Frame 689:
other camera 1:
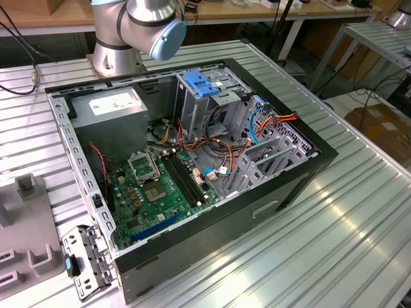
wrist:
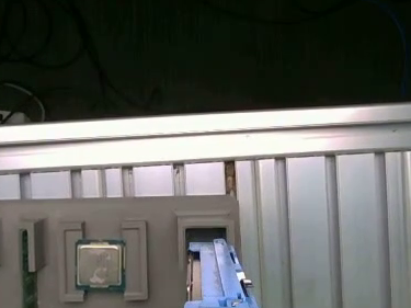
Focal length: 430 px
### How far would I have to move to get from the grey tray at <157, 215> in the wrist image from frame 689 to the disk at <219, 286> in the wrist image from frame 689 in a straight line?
0.155 m.

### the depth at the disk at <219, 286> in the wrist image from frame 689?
0.176 m.

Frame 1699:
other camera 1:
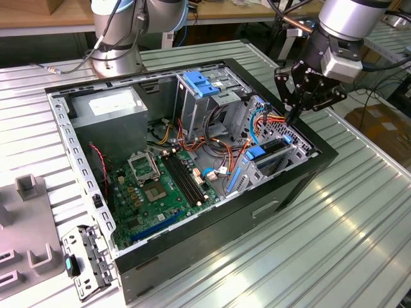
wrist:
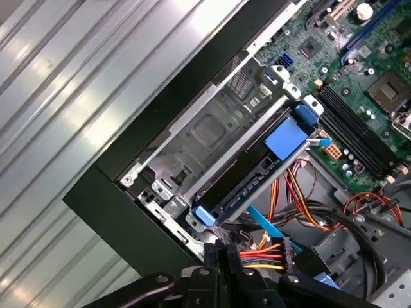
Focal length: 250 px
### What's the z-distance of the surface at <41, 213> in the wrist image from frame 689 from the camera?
0.320 m.

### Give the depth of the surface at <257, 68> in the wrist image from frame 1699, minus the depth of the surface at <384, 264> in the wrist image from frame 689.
-0.151 m.

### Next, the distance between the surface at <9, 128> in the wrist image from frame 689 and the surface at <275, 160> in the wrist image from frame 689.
0.207 m.

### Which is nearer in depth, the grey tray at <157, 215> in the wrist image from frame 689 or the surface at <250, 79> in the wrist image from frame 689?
The grey tray at <157, 215> in the wrist image from frame 689.

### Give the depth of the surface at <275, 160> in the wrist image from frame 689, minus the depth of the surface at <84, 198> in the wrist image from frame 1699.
0.165 m.

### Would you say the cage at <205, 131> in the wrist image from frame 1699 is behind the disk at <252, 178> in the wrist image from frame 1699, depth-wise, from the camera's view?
Yes.

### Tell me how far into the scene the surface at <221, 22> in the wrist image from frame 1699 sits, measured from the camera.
0.336 m.

